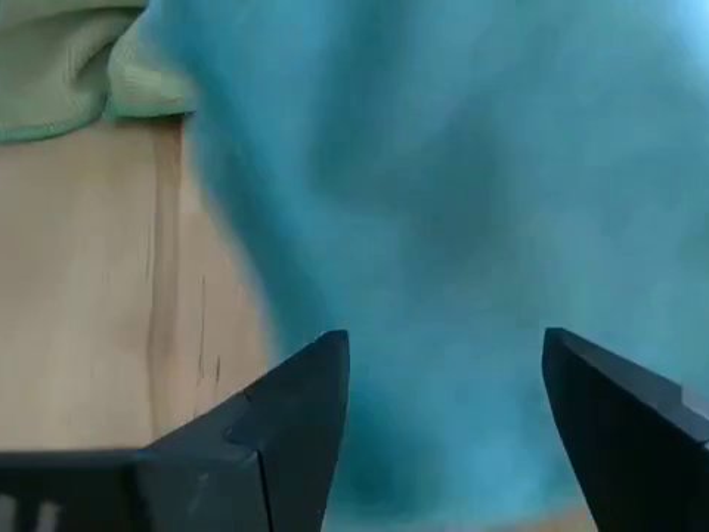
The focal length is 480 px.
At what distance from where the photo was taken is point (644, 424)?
0.064 meters

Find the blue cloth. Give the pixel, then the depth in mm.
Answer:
(499,192), 163 mm

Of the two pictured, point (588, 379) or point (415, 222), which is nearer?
point (588, 379)

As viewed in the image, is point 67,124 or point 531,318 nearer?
point 531,318

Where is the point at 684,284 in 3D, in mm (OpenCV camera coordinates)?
(108, 6, 145)

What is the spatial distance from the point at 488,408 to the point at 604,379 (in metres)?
0.064

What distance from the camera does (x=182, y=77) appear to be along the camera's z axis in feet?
0.744

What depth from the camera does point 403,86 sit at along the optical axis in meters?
0.175

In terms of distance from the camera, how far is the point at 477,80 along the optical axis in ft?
0.560

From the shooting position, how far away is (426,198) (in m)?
0.167

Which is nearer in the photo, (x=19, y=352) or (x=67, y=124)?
(x=19, y=352)

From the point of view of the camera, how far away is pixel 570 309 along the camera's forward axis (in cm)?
14.6

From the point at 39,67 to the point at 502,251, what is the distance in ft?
0.770

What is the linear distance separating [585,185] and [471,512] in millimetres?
112

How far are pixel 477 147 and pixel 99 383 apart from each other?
15.7 centimetres

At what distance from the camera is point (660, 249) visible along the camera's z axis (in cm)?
15.0

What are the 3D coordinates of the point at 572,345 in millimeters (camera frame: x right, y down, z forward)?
(43, 16, 90)

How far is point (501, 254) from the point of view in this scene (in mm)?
156
